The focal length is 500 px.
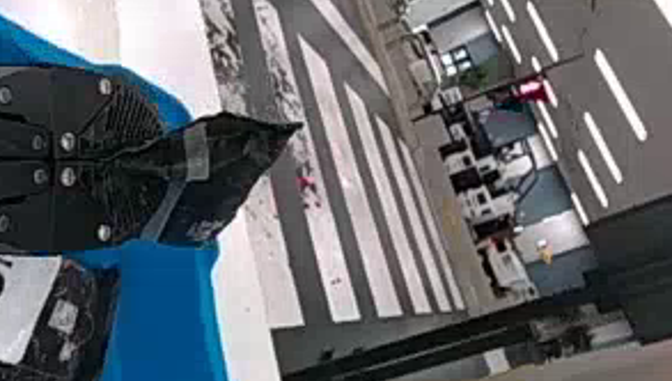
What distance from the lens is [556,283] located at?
1101.1 cm

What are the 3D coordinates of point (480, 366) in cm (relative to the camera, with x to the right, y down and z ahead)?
(163.2, 198.5, 583.6)

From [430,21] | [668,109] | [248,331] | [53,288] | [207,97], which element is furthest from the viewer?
[430,21]

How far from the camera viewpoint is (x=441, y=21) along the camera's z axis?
8146mm

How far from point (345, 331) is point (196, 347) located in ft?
8.039

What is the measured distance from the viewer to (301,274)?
95.64 inches

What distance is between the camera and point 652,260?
1.317 metres

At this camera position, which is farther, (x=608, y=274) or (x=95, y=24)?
(x=608, y=274)

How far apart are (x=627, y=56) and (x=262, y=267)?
16.212ft

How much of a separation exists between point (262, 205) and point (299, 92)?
1.290 metres

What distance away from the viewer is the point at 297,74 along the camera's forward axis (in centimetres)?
343.3

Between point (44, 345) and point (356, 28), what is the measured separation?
22.007 ft

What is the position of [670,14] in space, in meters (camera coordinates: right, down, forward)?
(2.638, -1.387, 3.885)

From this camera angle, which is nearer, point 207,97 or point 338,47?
point 207,97

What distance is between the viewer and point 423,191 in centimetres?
660.7

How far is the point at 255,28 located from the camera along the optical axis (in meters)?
3.046

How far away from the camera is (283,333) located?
2.078 meters

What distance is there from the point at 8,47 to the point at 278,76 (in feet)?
9.594

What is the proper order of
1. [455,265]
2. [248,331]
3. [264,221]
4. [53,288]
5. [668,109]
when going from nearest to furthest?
1. [53,288]
2. [248,331]
3. [264,221]
4. [668,109]
5. [455,265]

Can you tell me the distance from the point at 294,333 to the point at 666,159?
16.642 ft

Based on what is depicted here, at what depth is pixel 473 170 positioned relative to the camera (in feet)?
30.126

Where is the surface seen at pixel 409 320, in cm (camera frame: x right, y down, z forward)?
(54.8, 97.3, 384.9)

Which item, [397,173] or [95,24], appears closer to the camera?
[95,24]
